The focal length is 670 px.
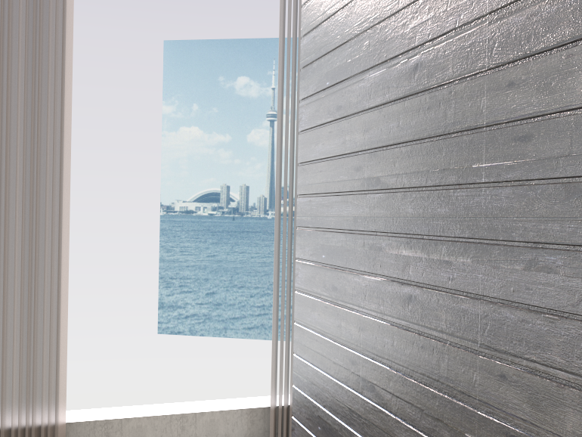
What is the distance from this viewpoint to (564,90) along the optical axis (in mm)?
1253

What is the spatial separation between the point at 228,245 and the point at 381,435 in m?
31.3

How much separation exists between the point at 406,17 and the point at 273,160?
3087 centimetres

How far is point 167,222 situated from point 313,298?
31.8 m

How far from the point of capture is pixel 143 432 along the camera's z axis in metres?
3.03

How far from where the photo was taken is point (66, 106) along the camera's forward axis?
285 cm

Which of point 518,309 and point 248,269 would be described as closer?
point 518,309

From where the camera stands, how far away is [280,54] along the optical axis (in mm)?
3139

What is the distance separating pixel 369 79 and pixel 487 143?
2.20 feet

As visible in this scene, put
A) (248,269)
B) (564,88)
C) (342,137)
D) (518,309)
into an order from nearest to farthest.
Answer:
(564,88) → (518,309) → (342,137) → (248,269)

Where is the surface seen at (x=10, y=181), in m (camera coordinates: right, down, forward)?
(-1.15, -0.15, 2.78)

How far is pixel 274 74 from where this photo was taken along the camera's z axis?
32626 mm

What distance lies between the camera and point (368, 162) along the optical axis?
2.06 m

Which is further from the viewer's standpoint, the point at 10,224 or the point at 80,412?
the point at 80,412

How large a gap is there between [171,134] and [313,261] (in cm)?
3204

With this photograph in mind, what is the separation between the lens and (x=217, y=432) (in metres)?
3.14

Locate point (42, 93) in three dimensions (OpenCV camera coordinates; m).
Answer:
(-1.03, -0.52, 2.82)

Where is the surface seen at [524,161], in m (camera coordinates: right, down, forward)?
(0.48, -0.12, 1.36)

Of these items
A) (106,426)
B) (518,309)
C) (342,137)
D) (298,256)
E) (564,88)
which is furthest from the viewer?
(106,426)

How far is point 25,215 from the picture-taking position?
110 inches

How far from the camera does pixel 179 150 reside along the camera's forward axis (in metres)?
33.6

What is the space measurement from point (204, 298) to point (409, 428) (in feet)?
105

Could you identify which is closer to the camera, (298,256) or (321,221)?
(321,221)
